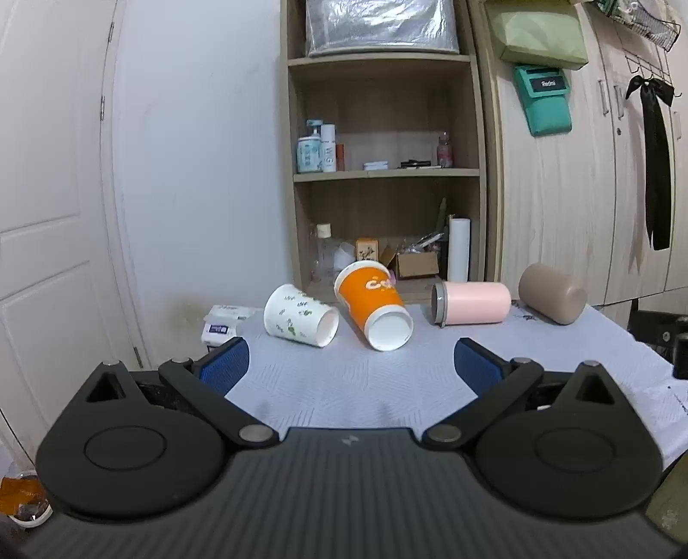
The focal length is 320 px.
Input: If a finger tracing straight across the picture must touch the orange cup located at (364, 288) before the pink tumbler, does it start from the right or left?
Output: left
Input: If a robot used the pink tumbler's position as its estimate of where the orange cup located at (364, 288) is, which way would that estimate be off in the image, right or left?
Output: right
